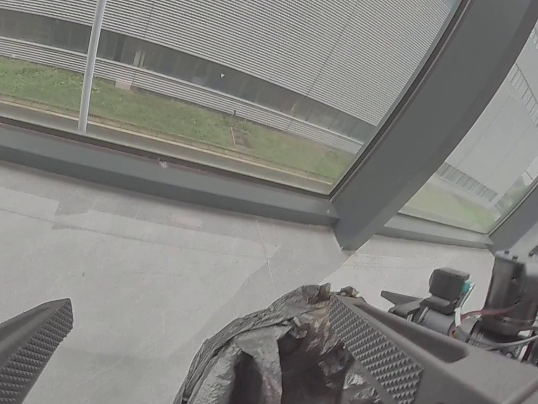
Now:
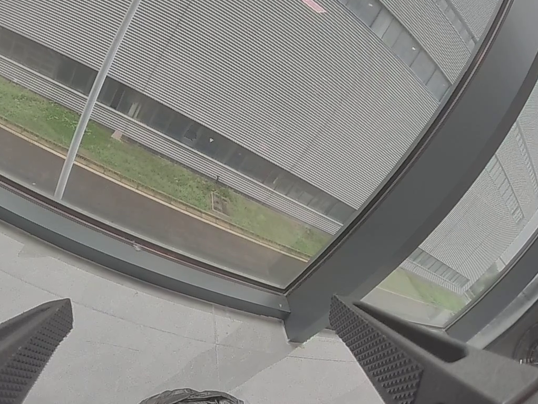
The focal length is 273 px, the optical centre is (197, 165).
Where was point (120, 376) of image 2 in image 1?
[167, 306]
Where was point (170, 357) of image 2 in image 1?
[220, 278]
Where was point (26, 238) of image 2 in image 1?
[40, 176]
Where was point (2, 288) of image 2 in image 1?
[21, 231]
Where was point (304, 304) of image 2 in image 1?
[353, 206]
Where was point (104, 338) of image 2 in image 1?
[142, 267]
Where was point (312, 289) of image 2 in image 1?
[360, 190]
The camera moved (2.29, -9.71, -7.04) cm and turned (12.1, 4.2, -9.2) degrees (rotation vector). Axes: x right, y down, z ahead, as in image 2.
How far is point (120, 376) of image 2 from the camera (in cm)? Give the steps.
In image 1: (167, 306)
Lens distortion: too large to triangulate
Estimated depth ≈ 44.2 cm
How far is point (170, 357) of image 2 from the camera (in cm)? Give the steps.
In image 1: (220, 278)
Lens distortion: too large to triangulate
Estimated depth ≈ 52.8 cm
